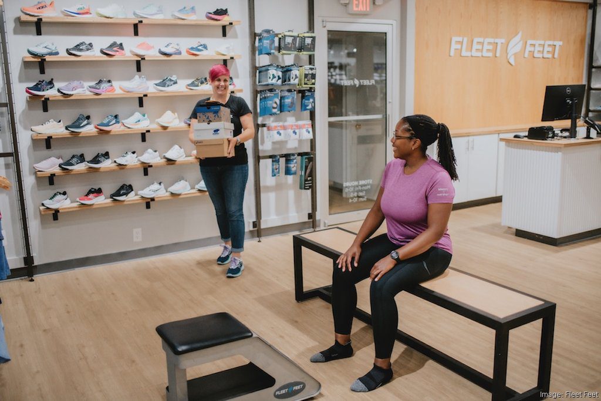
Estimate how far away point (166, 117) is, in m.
4.723
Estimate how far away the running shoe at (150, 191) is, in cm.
475.0
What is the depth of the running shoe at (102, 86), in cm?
444.1
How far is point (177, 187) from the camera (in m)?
4.848
